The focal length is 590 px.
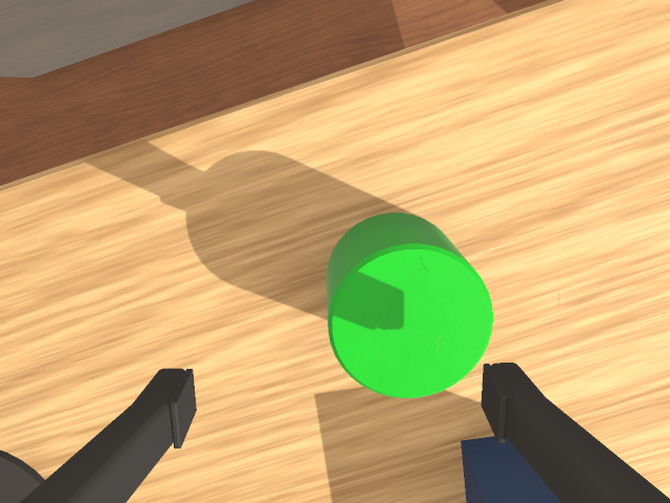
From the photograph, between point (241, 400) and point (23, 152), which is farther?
point (23, 152)

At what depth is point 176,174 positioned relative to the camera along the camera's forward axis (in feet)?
0.783

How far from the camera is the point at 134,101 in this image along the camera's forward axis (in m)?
1.015

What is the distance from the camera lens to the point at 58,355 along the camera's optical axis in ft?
0.847

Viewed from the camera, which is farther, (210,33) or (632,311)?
(210,33)

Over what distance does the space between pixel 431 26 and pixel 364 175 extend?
2.767 ft

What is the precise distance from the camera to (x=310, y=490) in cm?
28.0

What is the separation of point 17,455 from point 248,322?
125mm

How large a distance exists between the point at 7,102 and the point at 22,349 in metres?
0.912

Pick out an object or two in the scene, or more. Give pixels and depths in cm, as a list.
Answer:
- cylinder (405,307): 20.0 cm

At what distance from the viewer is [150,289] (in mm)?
251

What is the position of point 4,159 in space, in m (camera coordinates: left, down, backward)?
(0.576, -0.160, -1.035)

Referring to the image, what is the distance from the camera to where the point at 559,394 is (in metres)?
0.270

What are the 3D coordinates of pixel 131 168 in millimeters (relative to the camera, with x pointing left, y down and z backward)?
(81, -33, -237)

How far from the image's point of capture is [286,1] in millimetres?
979

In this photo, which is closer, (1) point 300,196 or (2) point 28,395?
(1) point 300,196

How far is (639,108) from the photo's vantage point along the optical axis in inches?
9.30
